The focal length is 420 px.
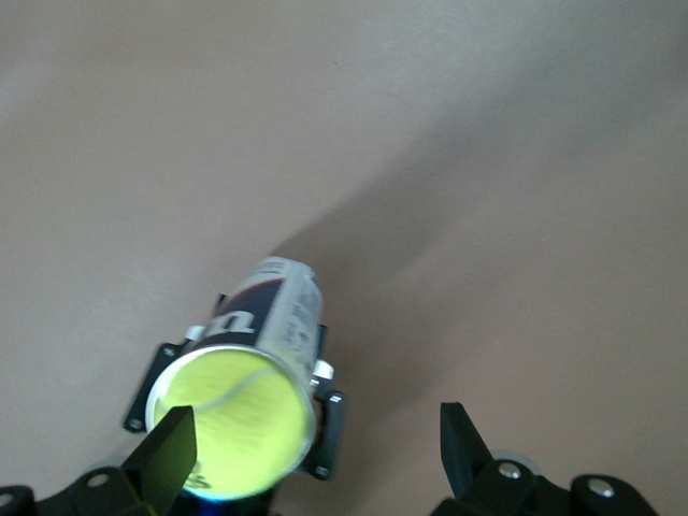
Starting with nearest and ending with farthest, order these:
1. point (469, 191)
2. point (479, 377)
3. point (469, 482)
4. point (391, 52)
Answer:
point (469, 482) → point (391, 52) → point (469, 191) → point (479, 377)

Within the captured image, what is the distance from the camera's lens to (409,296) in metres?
0.395

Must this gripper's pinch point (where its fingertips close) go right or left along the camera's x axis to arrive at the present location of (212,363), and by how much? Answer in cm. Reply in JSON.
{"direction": "left", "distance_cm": 4.9}

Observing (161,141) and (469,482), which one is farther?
(161,141)

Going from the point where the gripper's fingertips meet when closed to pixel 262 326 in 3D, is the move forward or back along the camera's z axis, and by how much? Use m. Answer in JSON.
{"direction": "forward", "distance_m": 0.048}

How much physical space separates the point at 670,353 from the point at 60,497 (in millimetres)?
506

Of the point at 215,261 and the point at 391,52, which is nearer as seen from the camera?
the point at 391,52

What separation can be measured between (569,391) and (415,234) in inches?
9.08

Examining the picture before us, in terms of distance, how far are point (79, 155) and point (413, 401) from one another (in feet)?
1.265

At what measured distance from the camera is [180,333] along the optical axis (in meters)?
0.398

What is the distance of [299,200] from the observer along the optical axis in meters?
0.374

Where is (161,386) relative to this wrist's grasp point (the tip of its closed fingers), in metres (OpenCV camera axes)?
(-0.073, -0.002, 0.023)

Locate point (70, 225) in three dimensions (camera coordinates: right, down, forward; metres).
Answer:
(-0.249, -0.031, 0.372)

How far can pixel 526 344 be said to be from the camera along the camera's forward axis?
40.9 cm

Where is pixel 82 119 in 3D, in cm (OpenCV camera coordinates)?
(-22.6, -12.0, 35.3)

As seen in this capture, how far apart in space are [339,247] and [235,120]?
14.3 centimetres

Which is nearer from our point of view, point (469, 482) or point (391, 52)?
point (469, 482)

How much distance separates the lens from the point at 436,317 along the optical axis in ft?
1.314

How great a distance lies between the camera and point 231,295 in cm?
27.8

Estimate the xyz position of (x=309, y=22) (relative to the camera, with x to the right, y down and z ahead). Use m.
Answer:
(-0.031, -0.197, 0.343)

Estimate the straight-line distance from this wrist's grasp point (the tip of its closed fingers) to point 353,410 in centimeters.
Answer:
27.2

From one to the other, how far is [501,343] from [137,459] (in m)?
0.362

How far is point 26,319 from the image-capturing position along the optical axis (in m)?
0.389

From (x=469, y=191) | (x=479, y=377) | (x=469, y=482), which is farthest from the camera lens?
(x=479, y=377)

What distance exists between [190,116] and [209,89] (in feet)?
0.091

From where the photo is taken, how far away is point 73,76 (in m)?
0.346

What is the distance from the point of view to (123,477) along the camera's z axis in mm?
104
